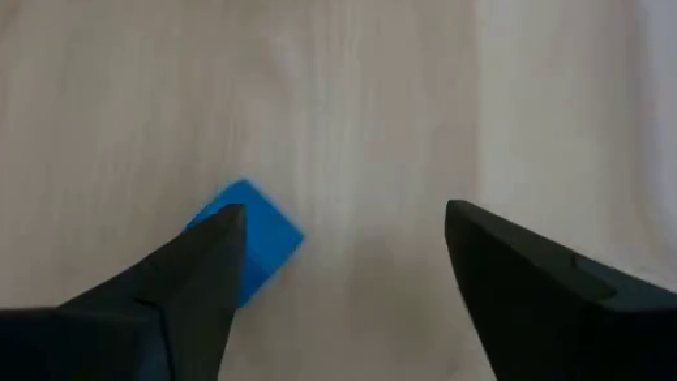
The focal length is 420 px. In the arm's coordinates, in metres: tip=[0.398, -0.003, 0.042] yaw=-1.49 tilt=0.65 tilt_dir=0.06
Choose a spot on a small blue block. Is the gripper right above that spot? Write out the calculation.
Small blue block: pixel (273, 236)
Spot straight below the gripper: (331, 238)
Gap right in the picture ≈ -0.021 m
Gap up in the picture ≈ 0.000 m
Picture right, in the arm's axes = (cos(yaw), sin(yaw)) = (cos(-1.49), sin(-1.49)) = (0.081, -0.997)
Picture up, in the arm's axes = (-sin(yaw), cos(yaw)) = (0.997, 0.081)
Move = gap right × picture right + gap up × picture up = -0.021 × (0.081, -0.997) + 0.000 × (0.997, 0.081) = (-0.002, 0.021) m
Target = tip + move = (0.398, -0.003) + (-0.002, 0.021) = (0.396, 0.018) m
Distance to move = √((-0.002)² + 0.021²) = 0.021 m
Lined up (within 0.02 m)? 0.021 ≥ 0.02, so no
